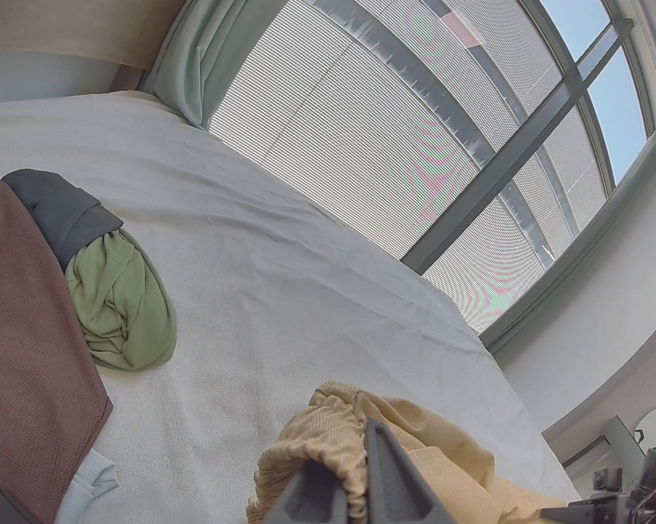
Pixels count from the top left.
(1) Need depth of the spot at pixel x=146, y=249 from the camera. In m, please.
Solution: Approximately 0.29m.
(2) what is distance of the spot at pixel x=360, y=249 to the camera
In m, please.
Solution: Approximately 1.00m.
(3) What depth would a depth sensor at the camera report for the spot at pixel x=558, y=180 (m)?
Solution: Approximately 1.28m.
